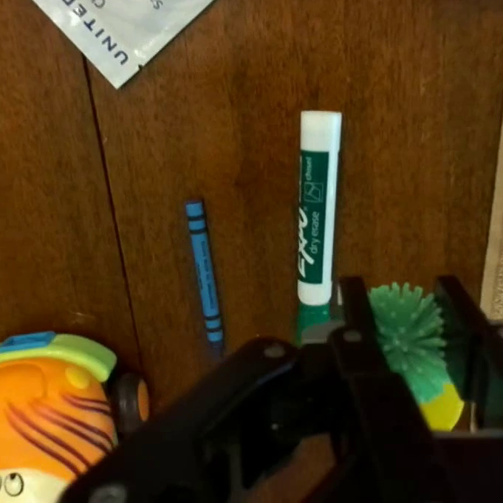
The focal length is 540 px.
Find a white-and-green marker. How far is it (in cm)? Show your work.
Pixel: (317, 215)
Opposite edges: (297, 226), (335, 228)
Size in the image = √((335 − 297)² + (228 − 226)²) = 38 px
True size ≈ 1.8 cm
Depth = focal length × true size / size in the image = 540 × 1.8 / 38 = 25.6 cm
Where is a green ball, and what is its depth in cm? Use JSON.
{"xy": [408, 334], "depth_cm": 16.6}
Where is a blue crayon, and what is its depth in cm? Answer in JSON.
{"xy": [204, 269], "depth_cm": 26.4}
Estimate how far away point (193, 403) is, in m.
0.102
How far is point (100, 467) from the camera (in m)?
0.087
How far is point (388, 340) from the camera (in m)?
0.167
